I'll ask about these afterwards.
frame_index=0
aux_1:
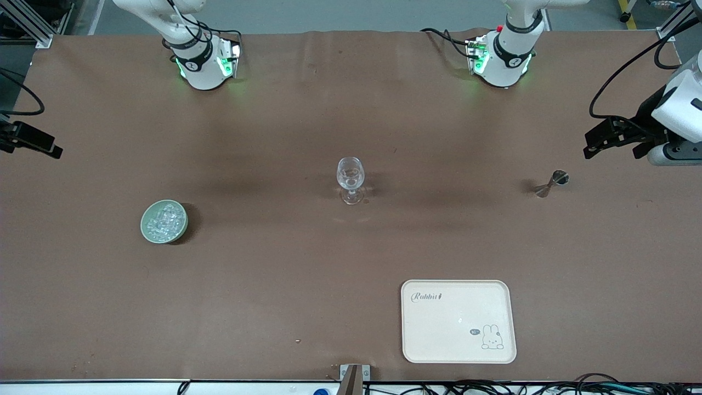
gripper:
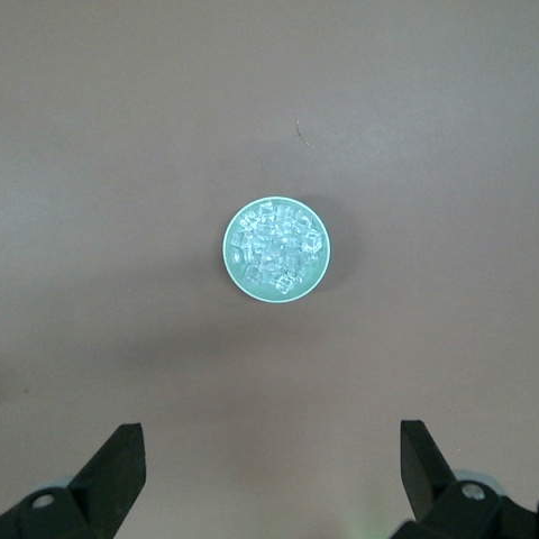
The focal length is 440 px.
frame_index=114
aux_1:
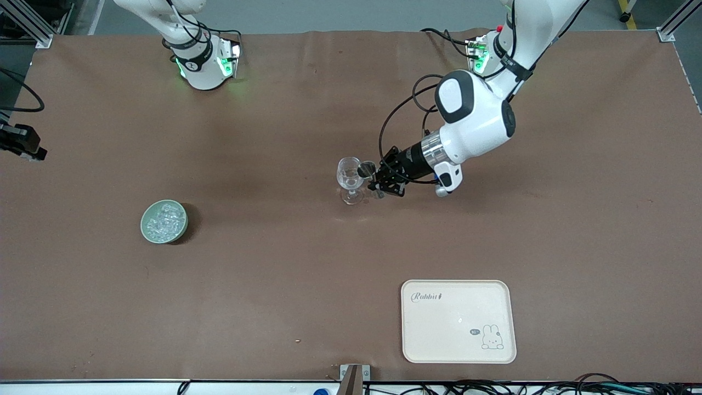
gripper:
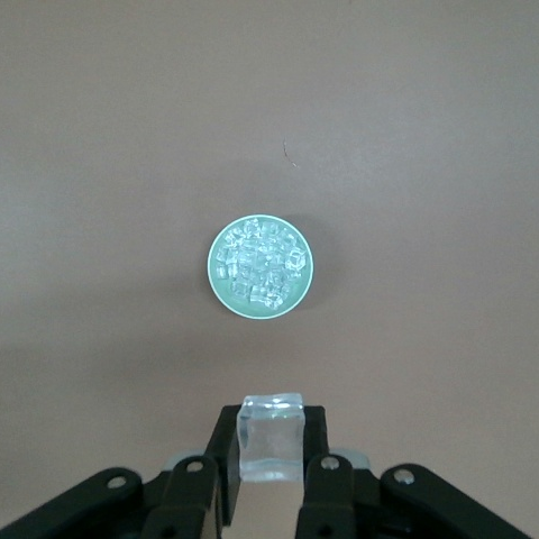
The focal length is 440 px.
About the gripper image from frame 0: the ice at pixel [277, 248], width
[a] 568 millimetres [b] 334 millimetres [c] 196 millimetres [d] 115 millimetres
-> d
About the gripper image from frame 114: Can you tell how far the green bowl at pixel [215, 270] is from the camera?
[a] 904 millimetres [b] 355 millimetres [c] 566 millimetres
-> c
